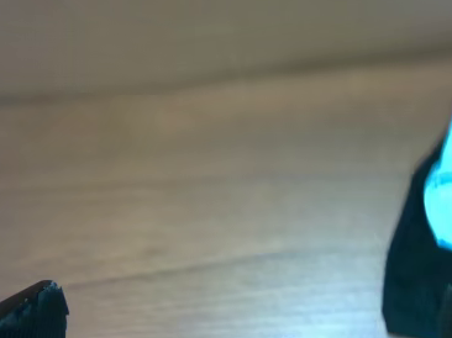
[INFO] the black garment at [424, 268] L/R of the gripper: right
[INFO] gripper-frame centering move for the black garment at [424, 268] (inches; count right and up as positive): [6.6, -7.5]
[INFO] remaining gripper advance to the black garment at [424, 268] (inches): 9.5
